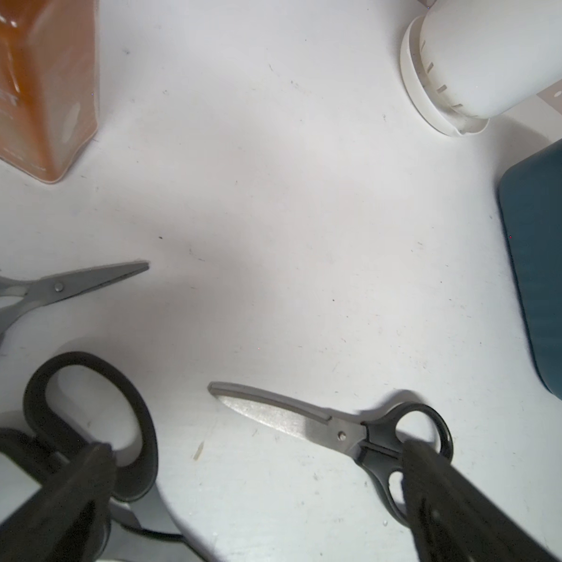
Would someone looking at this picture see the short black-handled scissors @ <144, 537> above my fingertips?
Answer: Nope
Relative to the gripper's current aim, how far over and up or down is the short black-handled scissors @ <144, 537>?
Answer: 4.9 centimetres to the left and 6.4 centimetres down
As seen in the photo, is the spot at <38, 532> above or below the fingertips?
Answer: Below
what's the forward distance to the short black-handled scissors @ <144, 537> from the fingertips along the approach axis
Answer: 1.0 centimetres
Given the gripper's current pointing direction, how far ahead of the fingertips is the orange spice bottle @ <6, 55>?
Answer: 4.0 centimetres
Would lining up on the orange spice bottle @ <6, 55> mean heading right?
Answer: Nope
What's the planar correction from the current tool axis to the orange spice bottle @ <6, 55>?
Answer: 6.9 centimetres to the left and 9.9 centimetres up
